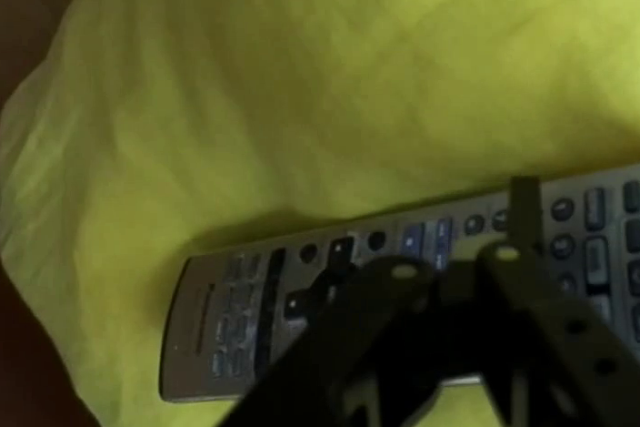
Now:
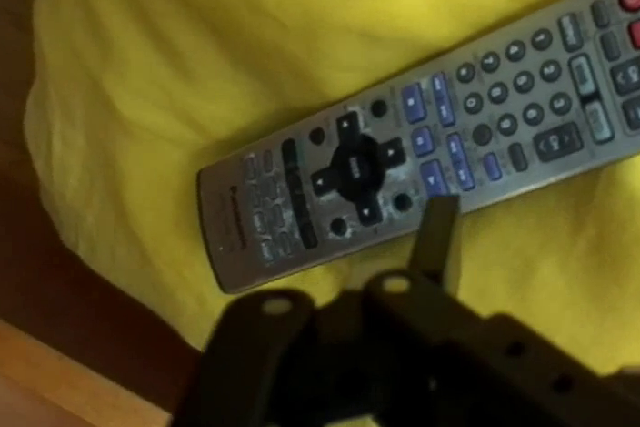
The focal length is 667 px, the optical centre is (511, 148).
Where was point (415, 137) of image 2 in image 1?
hidden
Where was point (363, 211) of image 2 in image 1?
hidden
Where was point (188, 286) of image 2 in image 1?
[108, 339]
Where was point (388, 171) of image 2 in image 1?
hidden
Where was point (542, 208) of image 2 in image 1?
hidden
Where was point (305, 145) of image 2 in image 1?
[294, 260]
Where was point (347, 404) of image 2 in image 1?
on the gripper
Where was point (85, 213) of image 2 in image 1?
[31, 221]
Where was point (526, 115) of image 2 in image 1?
hidden
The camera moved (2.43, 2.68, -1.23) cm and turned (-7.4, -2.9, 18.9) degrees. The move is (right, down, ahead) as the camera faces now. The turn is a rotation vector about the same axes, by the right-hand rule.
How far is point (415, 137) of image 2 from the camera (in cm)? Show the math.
Same point in image 1: hidden, so can't triangulate
Depth ≈ 21.4 cm
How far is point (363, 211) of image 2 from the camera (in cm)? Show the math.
Same point in image 1: hidden, so can't triangulate
Depth ≈ 22.3 cm
